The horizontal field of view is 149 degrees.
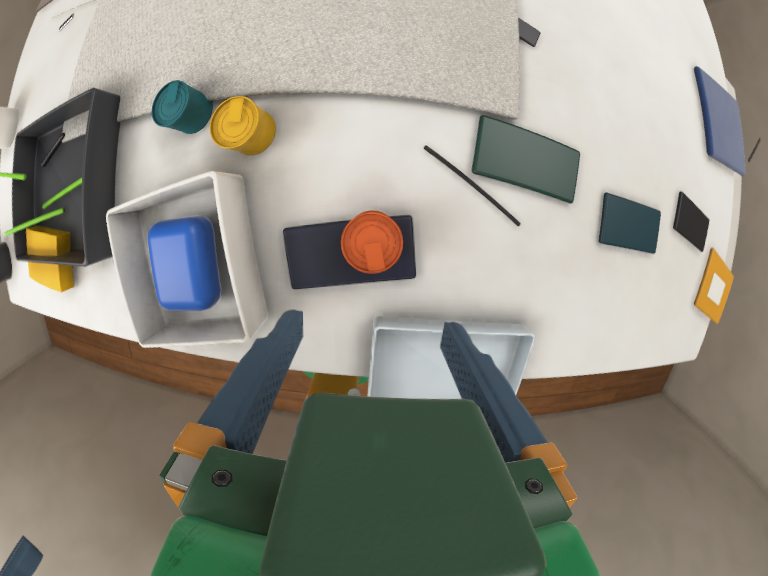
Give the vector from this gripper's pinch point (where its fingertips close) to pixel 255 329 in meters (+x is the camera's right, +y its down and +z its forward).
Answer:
(-0.119, 0.016, 0.100)

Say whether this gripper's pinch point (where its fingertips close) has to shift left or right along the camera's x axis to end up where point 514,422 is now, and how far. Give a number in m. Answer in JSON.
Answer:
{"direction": "right", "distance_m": 0.050}

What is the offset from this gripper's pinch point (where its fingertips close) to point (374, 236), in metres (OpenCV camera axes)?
(-0.001, -0.066, 0.068)

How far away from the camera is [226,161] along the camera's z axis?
25.8 centimetres

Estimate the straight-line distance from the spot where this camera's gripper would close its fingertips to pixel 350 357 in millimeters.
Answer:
172

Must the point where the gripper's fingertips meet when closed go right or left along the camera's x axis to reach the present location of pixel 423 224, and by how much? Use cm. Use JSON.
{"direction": "right", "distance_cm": 4.6}

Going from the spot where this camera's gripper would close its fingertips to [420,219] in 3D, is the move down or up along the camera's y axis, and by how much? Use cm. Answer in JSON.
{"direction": "up", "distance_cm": 9.2}

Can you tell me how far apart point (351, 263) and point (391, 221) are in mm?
47

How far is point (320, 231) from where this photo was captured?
0.277 m

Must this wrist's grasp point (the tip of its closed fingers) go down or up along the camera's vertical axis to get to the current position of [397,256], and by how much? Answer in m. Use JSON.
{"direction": "up", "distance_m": 0.050}

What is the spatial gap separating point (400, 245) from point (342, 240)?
47mm

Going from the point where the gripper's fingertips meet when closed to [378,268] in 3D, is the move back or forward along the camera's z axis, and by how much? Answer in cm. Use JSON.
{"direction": "forward", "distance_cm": 7.4}

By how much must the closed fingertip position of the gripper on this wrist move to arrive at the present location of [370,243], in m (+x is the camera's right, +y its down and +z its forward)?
(-0.005, -0.060, 0.068)

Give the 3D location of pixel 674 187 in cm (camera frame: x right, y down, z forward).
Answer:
(44.5, -15.4, 27.3)

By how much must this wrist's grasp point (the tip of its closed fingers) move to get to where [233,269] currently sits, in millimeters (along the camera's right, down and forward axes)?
(-126, -40, 67)

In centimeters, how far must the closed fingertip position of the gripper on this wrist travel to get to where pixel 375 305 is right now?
14.3

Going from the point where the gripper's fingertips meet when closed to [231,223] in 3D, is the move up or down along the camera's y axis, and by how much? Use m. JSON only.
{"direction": "up", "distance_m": 0.082}

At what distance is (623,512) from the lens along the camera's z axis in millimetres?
647

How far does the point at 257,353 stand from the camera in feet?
0.366

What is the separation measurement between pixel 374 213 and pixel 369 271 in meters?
0.047
